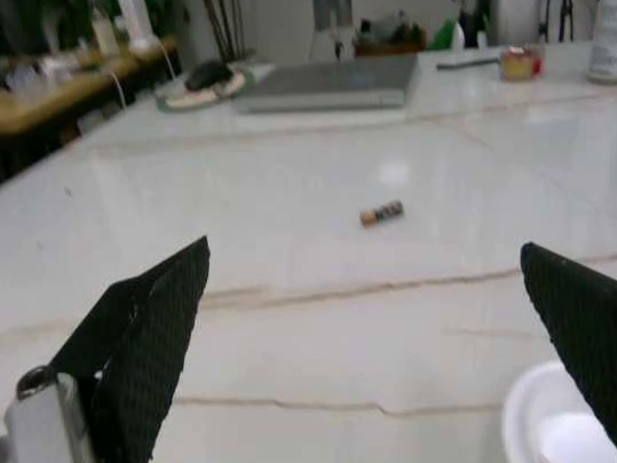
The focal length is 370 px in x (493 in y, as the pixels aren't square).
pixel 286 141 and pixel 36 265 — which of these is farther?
pixel 286 141

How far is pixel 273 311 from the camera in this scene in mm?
308

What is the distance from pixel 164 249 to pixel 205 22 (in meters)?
2.59

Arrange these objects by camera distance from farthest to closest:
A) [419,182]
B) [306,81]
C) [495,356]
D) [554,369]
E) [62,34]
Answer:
[62,34] → [306,81] → [419,182] → [495,356] → [554,369]

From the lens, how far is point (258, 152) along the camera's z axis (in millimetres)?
539

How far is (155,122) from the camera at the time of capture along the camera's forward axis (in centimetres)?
73.5

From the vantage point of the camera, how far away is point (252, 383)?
0.857 ft

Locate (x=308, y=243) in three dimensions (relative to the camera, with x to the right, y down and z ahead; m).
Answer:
(0.001, 0.009, 0.364)

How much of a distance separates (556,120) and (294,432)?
17.21 inches

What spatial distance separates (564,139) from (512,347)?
0.28 metres

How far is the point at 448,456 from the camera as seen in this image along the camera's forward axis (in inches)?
7.90

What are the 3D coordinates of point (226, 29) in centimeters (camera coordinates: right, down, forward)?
(-51.6, -95.6, 239.1)

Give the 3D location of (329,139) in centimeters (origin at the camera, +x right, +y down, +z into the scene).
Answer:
(3.0, -9.8, 53.0)

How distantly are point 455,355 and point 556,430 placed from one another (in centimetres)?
6.5

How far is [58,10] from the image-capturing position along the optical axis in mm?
2351

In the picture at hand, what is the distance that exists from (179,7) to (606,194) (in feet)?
9.45

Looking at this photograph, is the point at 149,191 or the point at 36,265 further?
the point at 149,191

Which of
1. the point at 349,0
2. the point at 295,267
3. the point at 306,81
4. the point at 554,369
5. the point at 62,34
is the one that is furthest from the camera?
the point at 62,34

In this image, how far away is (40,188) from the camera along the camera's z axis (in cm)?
59.4

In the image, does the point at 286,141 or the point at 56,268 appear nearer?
the point at 56,268

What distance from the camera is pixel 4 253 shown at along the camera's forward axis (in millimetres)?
462

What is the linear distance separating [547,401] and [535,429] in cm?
1.6

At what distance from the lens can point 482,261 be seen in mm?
302
